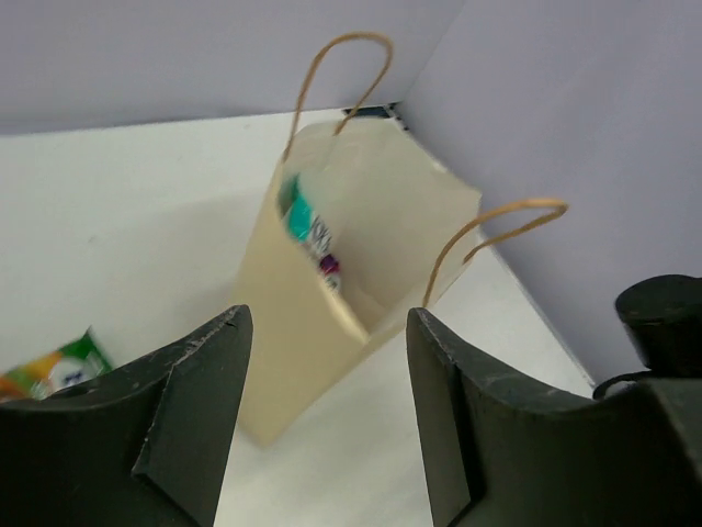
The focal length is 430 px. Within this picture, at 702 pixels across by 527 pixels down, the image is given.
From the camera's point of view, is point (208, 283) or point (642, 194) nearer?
point (208, 283)

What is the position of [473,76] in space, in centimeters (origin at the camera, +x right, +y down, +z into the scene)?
(23.3, -34.1, 76.2)

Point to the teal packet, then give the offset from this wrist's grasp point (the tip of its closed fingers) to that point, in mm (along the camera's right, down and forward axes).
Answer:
(298, 215), offset (-34, -63, 237)

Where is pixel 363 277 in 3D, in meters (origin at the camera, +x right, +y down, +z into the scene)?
(0.026, 0.012, 0.532)

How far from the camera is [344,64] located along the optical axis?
726 millimetres

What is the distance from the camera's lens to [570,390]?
67.1 centimetres

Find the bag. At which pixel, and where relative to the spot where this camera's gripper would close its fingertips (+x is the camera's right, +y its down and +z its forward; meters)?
(319,298), offset (-0.009, 0.002, 0.117)

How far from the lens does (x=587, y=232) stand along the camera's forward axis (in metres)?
0.686

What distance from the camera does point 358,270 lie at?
0.532 m

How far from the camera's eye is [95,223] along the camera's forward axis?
510mm

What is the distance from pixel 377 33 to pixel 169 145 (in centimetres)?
37.4

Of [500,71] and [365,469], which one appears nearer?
[365,469]

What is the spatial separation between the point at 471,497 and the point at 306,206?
333 millimetres

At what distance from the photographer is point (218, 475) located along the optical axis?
114 mm

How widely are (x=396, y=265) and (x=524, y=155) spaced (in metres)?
0.402

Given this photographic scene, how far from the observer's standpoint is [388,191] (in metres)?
0.433

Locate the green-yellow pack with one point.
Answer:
(56, 368)

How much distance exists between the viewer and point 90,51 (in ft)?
1.643

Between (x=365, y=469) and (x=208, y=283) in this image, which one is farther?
(x=208, y=283)

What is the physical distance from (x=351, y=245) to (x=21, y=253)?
1.185 feet
